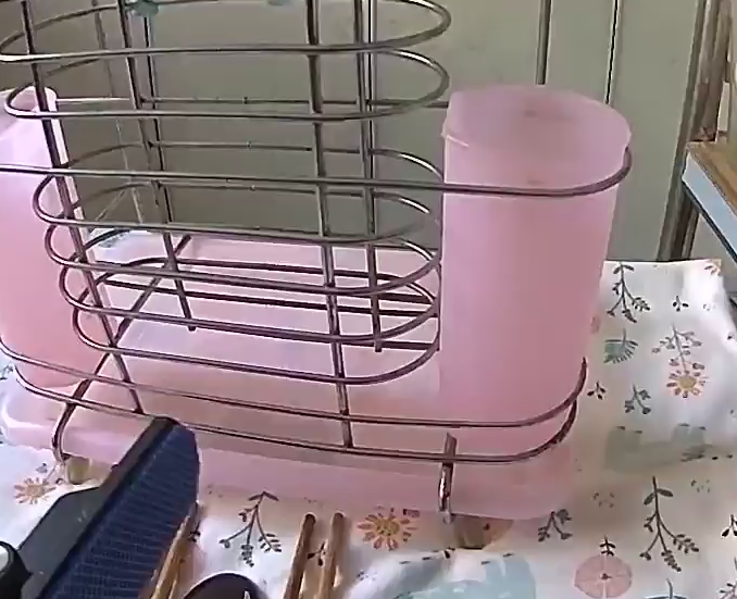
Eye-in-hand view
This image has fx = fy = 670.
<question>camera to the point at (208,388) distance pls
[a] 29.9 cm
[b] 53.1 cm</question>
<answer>a</answer>
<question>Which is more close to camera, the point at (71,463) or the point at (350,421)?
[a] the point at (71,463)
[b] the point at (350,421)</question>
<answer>b</answer>
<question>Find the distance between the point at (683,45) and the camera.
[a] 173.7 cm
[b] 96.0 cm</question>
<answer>b</answer>
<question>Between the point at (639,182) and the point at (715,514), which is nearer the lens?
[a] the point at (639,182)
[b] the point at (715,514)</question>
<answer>b</answer>
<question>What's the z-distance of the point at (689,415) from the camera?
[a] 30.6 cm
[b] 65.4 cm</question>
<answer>a</answer>
